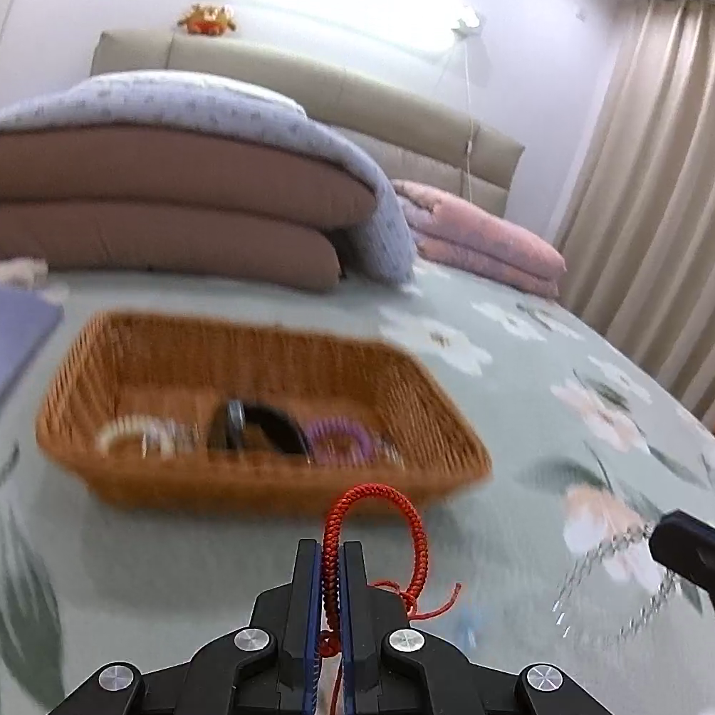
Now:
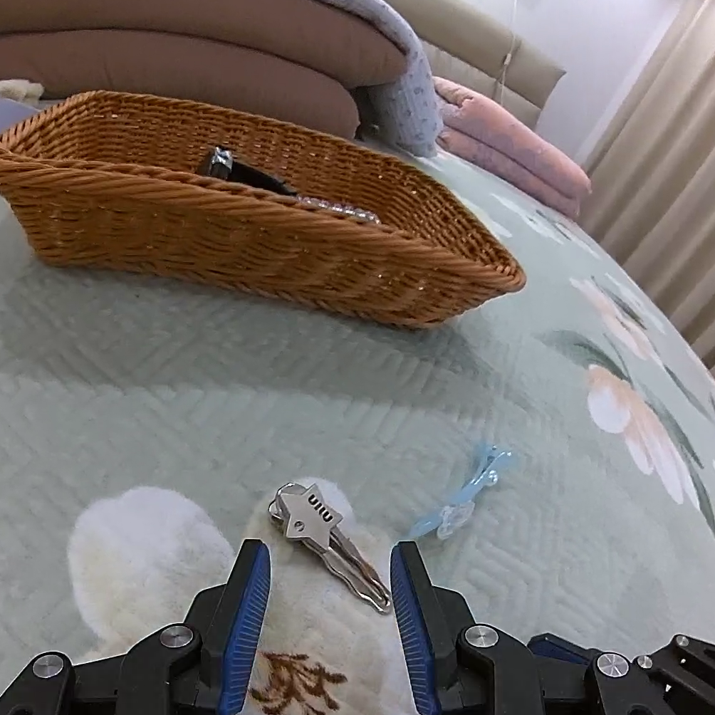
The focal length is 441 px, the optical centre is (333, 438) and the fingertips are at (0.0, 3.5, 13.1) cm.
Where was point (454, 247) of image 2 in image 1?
[431, 437]
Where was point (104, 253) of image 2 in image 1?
[154, 499]
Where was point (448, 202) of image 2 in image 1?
[424, 384]
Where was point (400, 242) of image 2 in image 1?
[384, 477]
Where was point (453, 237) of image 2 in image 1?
[429, 423]
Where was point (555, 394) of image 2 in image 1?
[533, 536]
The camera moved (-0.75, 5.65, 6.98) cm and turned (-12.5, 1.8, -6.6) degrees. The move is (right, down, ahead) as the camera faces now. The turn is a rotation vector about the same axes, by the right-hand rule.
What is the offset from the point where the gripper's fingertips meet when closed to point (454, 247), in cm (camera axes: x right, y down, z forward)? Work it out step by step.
Same point in image 1: (431, 437)
Lens distortion: too large to triangulate
Depth ≈ 26.5 cm
Right of the camera ≈ 8.0 cm
Down from the camera ≈ -12.7 cm
From the fingertips = (right, down, depth) − fingertips = (8.0, -12.7, 26.5) − (0.0, 3.5, 13.1) = (8.0, -16.2, 13.4) cm
Between the fingers? no
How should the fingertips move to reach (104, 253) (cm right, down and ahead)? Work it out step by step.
Same point in image 1: (154, 499)
Lens distortion: too large to triangulate
Depth ≈ 17.1 cm
Right of the camera ≈ -10.6 cm
Down from the camera ≈ -8.6 cm
From the fingertips = (right, down, depth) − fingertips = (-10.6, -8.6, 17.1) − (0.0, 3.5, 13.1) = (-10.6, -12.1, 4.0) cm
Between the fingers? no
